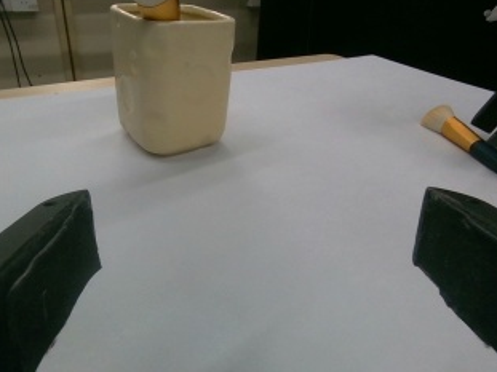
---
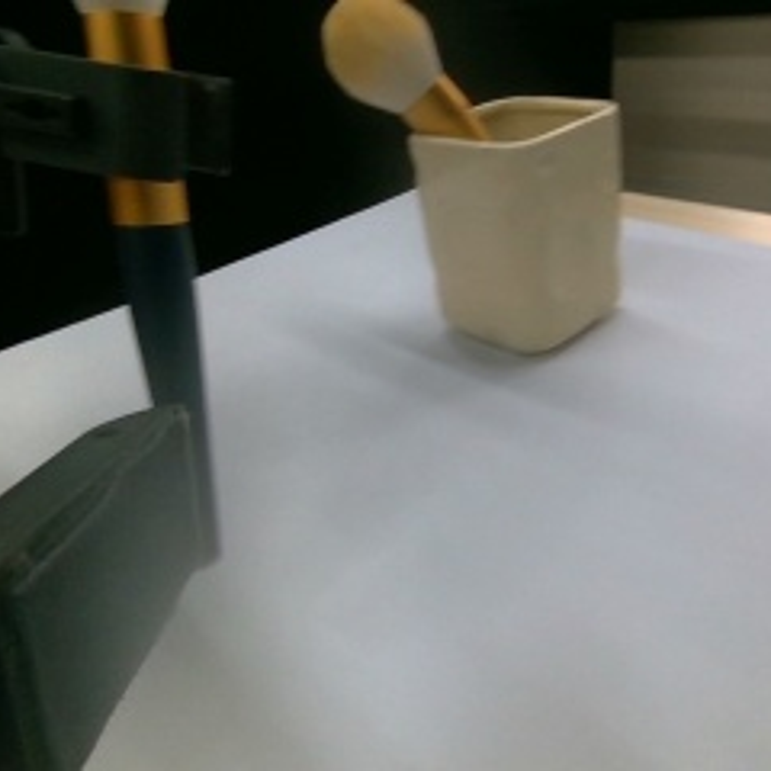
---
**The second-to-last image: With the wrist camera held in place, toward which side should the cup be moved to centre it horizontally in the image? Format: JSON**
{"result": "right"}

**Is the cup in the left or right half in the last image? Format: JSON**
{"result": "right"}

